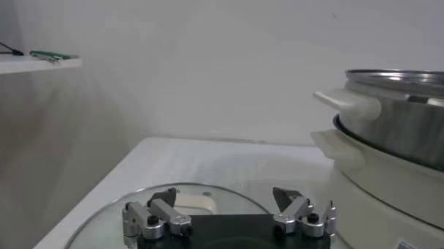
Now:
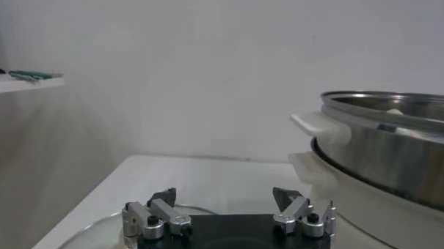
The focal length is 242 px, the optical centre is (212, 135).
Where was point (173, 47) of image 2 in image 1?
[189, 28]
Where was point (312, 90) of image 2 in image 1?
[329, 72]
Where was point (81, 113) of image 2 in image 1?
[97, 96]
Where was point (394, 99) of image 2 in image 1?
[419, 78]
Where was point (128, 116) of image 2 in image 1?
[143, 99]
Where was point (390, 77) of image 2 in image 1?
[411, 58]
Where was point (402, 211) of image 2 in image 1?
[434, 183]
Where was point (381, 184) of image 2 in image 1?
[412, 157]
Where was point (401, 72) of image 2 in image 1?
[424, 53]
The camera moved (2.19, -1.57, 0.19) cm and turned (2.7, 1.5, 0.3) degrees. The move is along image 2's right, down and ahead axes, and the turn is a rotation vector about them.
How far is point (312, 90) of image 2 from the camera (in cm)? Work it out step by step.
In image 1: (329, 72)
Lens distortion: small
With the camera's turn undone = (329, 72) rotated by (-2.7, -1.5, -0.3) degrees = (320, 84)
Disparity in x = 320 - 312 = 8 px, too small to triangulate
Depth by eye ≈ 59.7 cm
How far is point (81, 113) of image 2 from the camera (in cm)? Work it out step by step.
In image 1: (97, 96)
Lens distortion: small
With the camera's turn undone = (97, 96) rotated by (-2.7, -1.5, -0.3) degrees = (90, 108)
Disparity in x = 90 - 81 = 9 px, too small to triangulate
Depth by eye ≈ 65.7 cm
